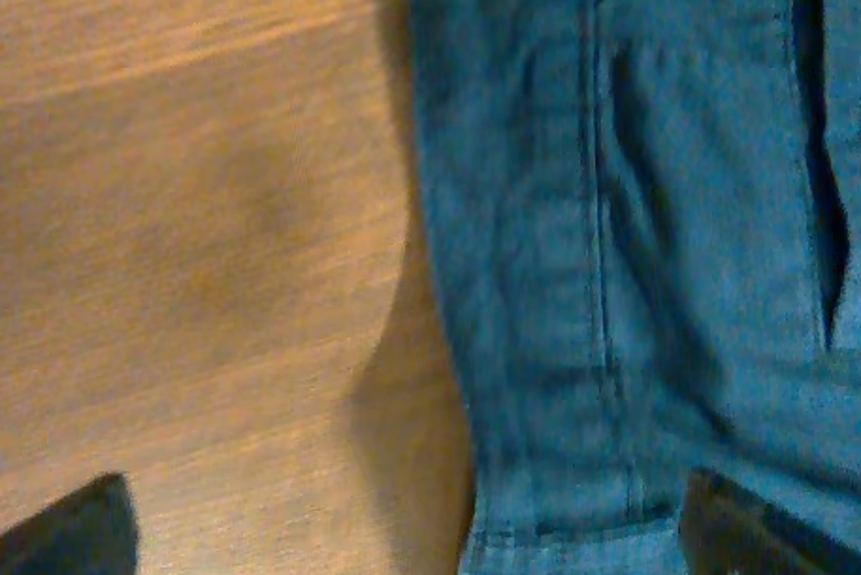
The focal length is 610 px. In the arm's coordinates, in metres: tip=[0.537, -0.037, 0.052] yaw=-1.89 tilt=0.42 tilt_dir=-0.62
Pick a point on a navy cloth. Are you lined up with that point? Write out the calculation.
Navy cloth: at (718, 114)
Spot straight below the gripper: (377, 406)
Error right in the image ~ 0.087 m
Error up in the image ~ 0.076 m
Image right, in the arm's axes = (cos(yaw), sin(yaw)) = (cos(-1.89), sin(-1.89)) = (-0.314, -0.949)
Image up, in the arm's axes = (-sin(yaw), cos(yaw)) = (0.949, -0.314)
Move = error right * image right + error up * image up = 0.087 * (-0.314, -0.949) + 0.076 * (0.949, -0.314) = (0.045, -0.106) m
Goal = tip + move = (0.537, -0.037) + (0.045, -0.106) = (0.582, -0.143) m
Length of the move = sqrt(0.045**2 + (-0.106)**2) = 0.115 m
Lined up (within 0.02 m)? 0.115 >= 0.02, so no
